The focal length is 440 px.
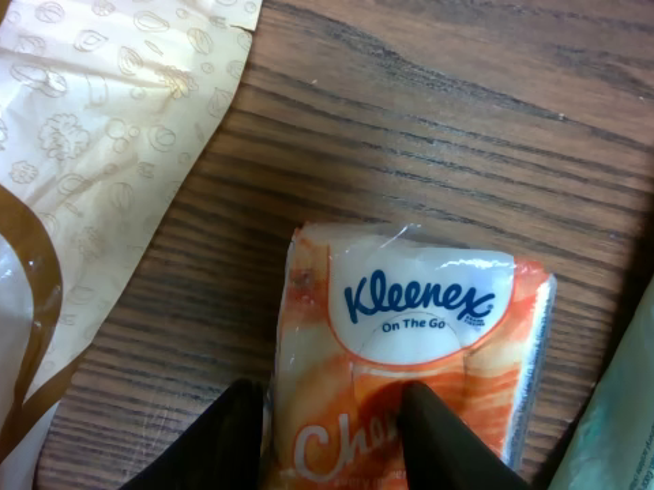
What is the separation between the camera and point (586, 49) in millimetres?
100

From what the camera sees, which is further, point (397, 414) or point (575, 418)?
point (575, 418)

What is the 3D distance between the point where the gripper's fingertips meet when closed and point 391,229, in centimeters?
4.1

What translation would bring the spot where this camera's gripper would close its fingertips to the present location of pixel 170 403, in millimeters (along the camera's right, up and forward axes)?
(-40, -5, 14)

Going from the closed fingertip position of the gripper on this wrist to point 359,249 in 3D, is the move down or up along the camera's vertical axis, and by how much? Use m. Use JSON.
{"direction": "up", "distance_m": 0.034}

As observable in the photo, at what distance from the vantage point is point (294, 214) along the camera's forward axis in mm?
104

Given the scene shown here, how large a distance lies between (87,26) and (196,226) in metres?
0.04

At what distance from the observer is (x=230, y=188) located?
4.06 inches

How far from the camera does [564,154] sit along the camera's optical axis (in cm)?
10.2

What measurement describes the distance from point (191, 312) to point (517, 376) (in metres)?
0.07

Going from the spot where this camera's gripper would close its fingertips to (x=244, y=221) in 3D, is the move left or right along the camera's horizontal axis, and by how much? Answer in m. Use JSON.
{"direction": "left", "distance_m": 0.021}

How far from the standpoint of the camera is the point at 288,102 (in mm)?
101

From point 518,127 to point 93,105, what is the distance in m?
0.09

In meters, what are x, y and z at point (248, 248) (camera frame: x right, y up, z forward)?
(-0.018, -0.001, 0.105)

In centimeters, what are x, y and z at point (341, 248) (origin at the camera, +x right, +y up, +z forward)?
(0.3, -0.1, 8.0)

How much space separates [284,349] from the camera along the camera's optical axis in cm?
8.3

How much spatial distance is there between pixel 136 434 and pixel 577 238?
0.387 ft

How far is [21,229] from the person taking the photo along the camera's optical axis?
83 millimetres

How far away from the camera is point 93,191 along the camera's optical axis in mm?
87

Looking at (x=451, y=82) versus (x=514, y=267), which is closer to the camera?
(x=514, y=267)

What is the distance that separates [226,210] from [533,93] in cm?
7.6

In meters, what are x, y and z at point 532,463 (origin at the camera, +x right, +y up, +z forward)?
(0.052, -0.056, 0.111)

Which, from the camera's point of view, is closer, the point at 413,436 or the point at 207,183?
the point at 413,436

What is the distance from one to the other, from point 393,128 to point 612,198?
0.06 metres

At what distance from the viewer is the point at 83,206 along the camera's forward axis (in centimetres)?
8.8
